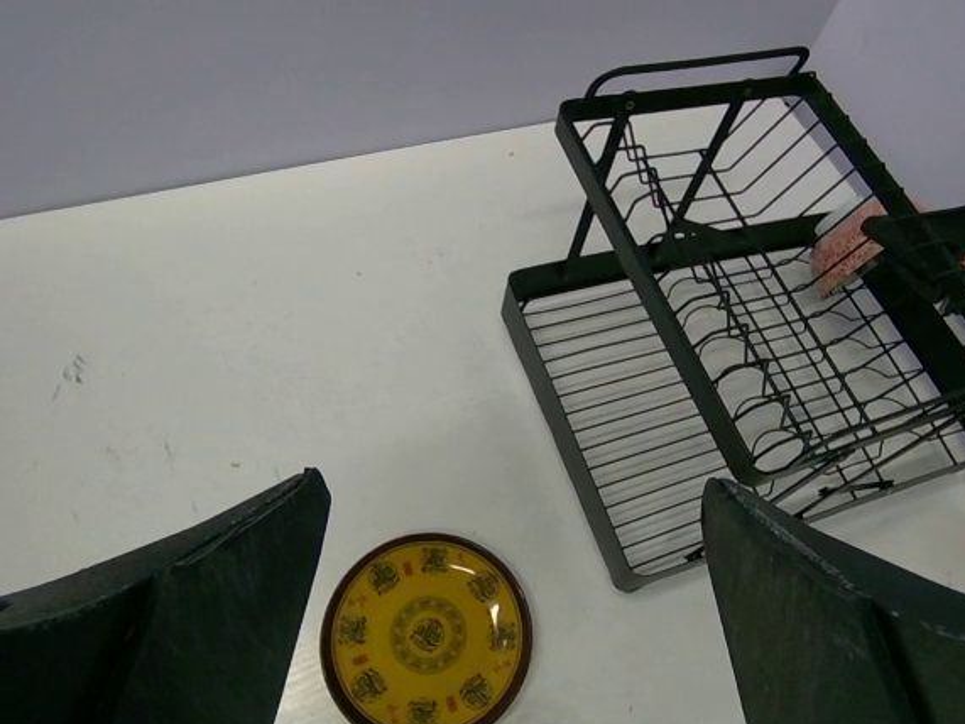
Q: For a person standing where the camera is and facing the same way, which hand, left or right, is farther from the rack @ x=685, y=347?
A: left
Q: Were the photo reflected across its horizontal midline, where would the rack @ x=685, y=347 end up, left or right?
A: right
